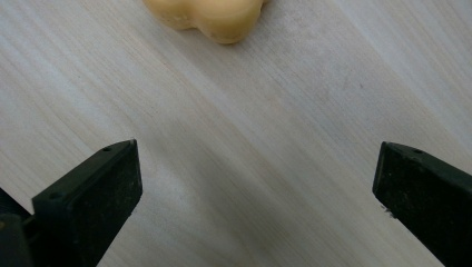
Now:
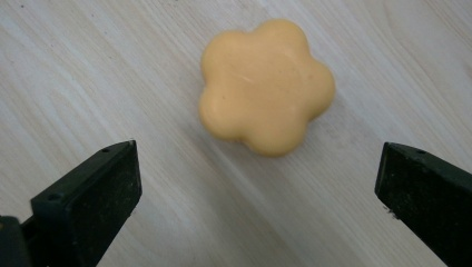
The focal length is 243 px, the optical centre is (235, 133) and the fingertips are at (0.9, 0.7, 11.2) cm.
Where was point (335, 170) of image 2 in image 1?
[305, 64]
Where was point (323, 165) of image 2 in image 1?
[291, 58]
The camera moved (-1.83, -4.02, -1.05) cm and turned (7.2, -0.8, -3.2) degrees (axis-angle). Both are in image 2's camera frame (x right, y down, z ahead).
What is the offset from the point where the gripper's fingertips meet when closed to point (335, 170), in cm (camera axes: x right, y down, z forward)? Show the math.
In image 1: (305, 64)
Lens distortion: small
With the camera's turn undone = (305, 64) rotated by (-7.2, 0.8, 3.2) degrees = (310, 100)
Parallax in y = 100 - 170 = -70 px
Pixels from centre = 100 - 133 = -33 px
Depth = (focal length · move down - pixels from centre · move ahead) / parallax = (243 · (-4.02) - (-33) · (-1.05)) / (-70) = (-976.86 - 34.65) / (-70) = -1011.51 / (-70) = 14.5 cm
Right of the camera = (x - centre x) · depth / focal length = (335 - 235) · 14.5 / 243 = 6.0 cm
Down from the camera = (y - centre y) · depth / focal length = (170 - 133) · 14.5 / 243 = 2.2 cm
From the fingertips = (right, down, depth) - fingertips = (6.0, 2.2, 14.5) - (0.9, 0.7, 11.2) = (5.1, 1.5, 3.3) cm
Would closing now pinch that exact spot? no
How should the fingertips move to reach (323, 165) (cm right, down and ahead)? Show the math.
In image 1: (291, 58)
Lens distortion: small
With the camera's turn undone = (291, 58) rotated by (-7.2, 0.8, 3.2) degrees = (296, 93)
Parallax in y = 93 - 165 = -72 px
Pixels from centre = 93 - 133 = -40 px
Depth = (focal length · move down - pixels from centre · move ahead) / parallax = (243 · (-4.02) - (-40) · (-1.05)) / (-72) = (-976.86 - 42) / (-72) = -1018.86 / (-72) = 14.2 cm
Right of the camera = (x - centre x) · depth / focal length = (323 - 235) · 14.2 / 243 = 5.1 cm
Down from the camera = (y - centre y) · depth / focal length = (165 - 133) · 14.2 / 243 = 1.9 cm
From the fingertips = (right, down, depth) - fingertips = (5.1, 1.9, 14.2) - (0.9, 0.7, 11.2) = (4.2, 1.2, 3.0) cm
Would closing now pinch that exact spot? no
